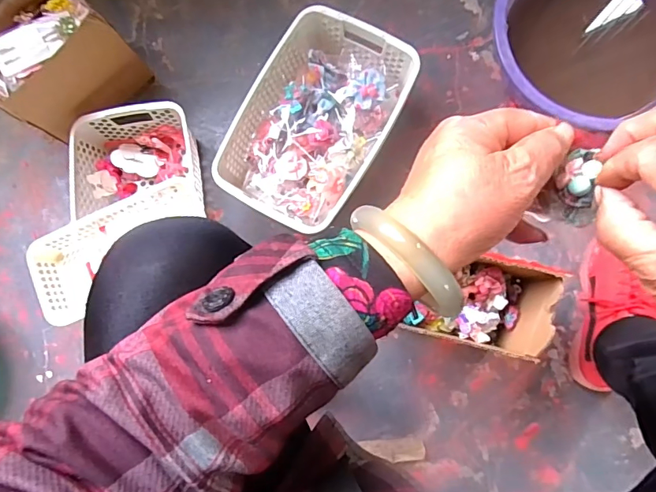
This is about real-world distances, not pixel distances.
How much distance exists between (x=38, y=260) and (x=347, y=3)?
635mm

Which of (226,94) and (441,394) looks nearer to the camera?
(441,394)

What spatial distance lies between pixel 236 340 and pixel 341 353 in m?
0.051

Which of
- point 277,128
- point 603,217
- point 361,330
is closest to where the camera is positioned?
point 361,330

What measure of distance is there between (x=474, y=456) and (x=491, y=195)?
592 millimetres

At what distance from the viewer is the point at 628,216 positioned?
242 mm

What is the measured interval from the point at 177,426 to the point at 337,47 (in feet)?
2.110

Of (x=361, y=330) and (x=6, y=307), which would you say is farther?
(x=6, y=307)

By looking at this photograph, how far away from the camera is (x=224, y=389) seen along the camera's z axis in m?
0.212

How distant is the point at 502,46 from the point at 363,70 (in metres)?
0.189

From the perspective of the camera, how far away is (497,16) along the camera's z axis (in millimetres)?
660

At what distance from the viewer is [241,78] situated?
0.784 metres

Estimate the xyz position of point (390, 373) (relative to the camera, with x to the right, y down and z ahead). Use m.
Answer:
(0.094, 0.198, 0.719)

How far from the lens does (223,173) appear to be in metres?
0.670

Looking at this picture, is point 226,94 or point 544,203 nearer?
point 544,203

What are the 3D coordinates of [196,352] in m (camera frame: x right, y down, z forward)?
(-0.064, 0.052, 0.215)

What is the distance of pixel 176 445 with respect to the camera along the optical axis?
0.205 metres

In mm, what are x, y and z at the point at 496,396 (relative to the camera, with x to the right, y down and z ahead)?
(246, 225, 704)

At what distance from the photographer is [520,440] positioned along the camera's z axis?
0.698 meters

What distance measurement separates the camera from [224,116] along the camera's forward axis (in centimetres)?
78.1

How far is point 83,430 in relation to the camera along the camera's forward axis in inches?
7.89

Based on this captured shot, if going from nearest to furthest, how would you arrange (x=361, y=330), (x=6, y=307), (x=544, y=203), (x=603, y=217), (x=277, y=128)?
(x=361, y=330)
(x=603, y=217)
(x=544, y=203)
(x=277, y=128)
(x=6, y=307)

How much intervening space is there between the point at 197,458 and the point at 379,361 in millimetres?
538
